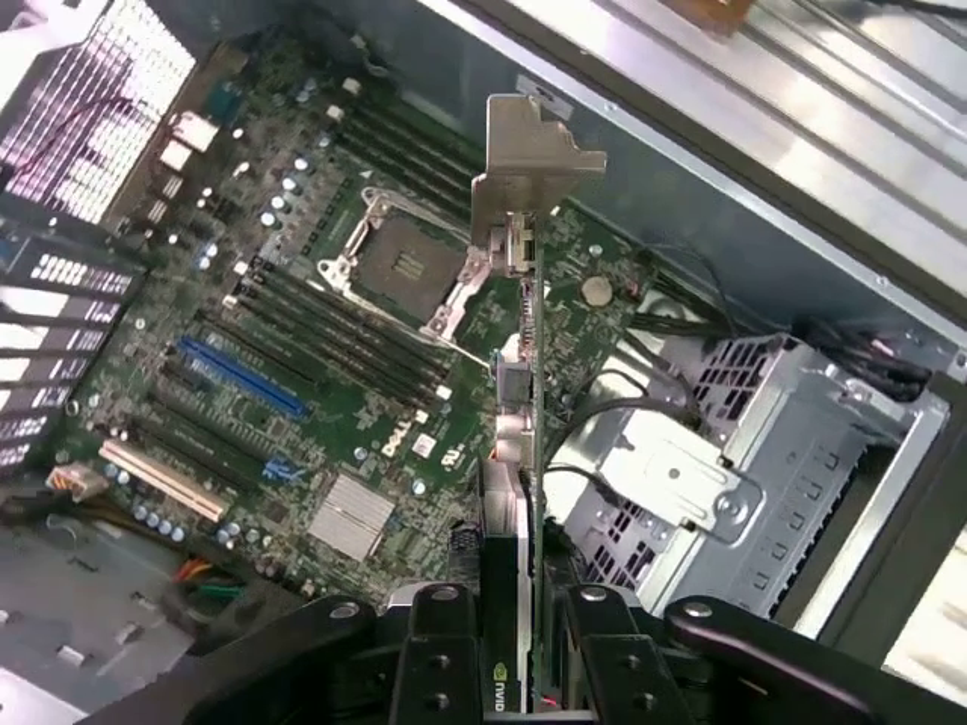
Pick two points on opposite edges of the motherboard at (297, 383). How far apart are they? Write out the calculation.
Real span ≈ 31.0 cm
Opposite edges: (229, 549), (413, 105)
Span in the image = √((413 − 229)² + (549 − 105)²) = 481 px
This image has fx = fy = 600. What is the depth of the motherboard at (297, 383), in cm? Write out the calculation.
Distance from the camera = focal length × real span / span in the image = 600 × 31.0 / 481 = 38.7 cm
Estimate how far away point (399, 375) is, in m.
0.389
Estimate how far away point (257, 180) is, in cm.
38.5
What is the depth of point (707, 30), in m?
0.421
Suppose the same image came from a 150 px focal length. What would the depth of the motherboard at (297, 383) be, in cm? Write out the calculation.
Distance from the camera = focal length × real span / span in the image = 150 × 31.0 / 481 = 9.7 cm
